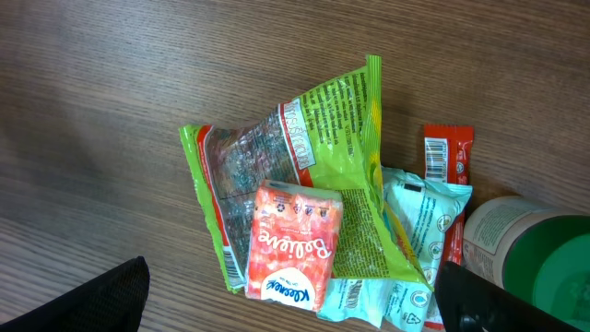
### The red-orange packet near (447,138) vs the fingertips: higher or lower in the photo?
higher

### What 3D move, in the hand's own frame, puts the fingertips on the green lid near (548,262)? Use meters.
right by 0.12 meters, then down by 0.03 meters, then forward by 0.04 meters

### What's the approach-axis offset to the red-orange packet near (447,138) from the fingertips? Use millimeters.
135 millimeters

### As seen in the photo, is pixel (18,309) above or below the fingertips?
below

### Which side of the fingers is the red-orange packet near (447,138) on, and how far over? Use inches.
right by 4 inches

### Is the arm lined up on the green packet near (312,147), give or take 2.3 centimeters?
yes

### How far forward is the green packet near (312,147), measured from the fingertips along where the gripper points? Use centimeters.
11 centimeters

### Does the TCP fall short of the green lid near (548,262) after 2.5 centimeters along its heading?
yes

